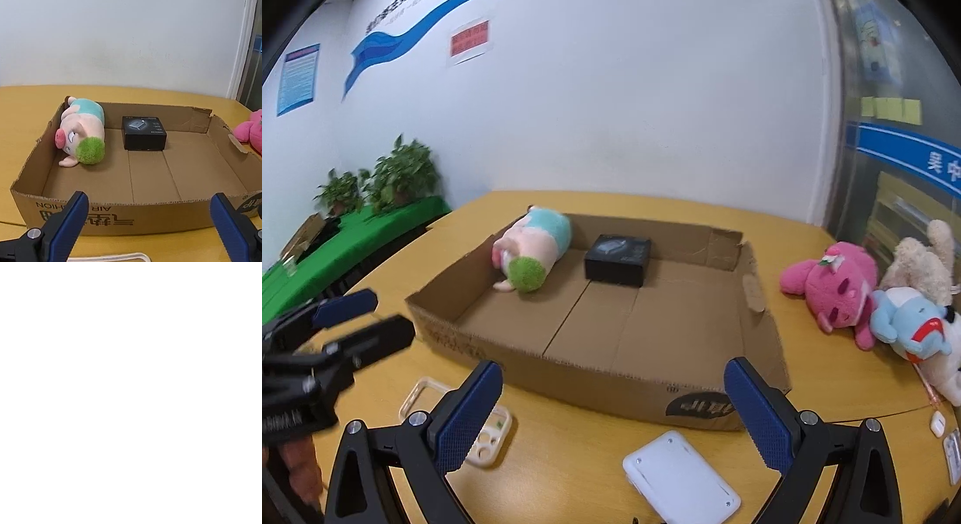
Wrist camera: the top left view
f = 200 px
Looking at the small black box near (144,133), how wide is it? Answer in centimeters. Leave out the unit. 10.4
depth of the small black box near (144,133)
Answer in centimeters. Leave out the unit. 45.3
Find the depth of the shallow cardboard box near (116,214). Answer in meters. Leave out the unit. 0.232
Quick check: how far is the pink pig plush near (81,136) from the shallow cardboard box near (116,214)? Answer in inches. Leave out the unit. 6.9
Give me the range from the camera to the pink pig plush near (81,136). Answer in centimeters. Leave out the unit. 35.0
